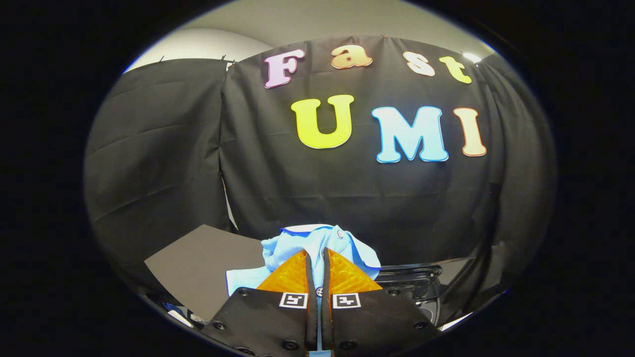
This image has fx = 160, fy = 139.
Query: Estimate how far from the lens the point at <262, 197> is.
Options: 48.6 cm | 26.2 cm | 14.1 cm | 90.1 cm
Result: 90.1 cm
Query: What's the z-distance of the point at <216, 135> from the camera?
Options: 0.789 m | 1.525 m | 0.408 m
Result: 0.789 m
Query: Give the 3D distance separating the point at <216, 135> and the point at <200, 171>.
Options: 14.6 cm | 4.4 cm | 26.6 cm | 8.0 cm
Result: 26.6 cm
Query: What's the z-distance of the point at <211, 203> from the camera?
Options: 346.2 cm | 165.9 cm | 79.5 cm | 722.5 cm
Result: 79.5 cm
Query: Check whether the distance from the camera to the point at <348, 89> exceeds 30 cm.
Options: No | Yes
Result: Yes
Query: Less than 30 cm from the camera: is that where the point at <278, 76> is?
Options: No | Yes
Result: No
